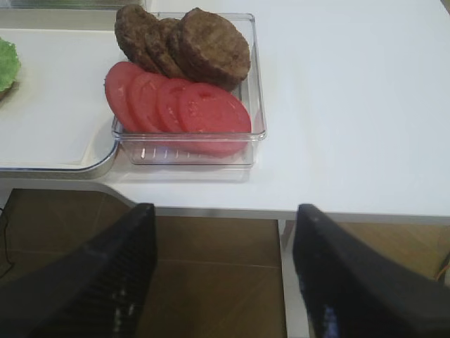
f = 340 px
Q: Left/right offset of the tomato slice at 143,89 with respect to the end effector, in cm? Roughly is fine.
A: 8 cm left
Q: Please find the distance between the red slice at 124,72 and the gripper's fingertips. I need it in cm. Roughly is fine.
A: 24 cm
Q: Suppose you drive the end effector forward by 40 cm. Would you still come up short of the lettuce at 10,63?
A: nope
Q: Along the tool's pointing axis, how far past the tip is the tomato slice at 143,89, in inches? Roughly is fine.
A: 9 in
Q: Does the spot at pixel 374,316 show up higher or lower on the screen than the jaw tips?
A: lower
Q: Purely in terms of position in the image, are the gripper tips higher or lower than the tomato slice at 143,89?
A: lower
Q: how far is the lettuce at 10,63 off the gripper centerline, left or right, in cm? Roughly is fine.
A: 23 cm left
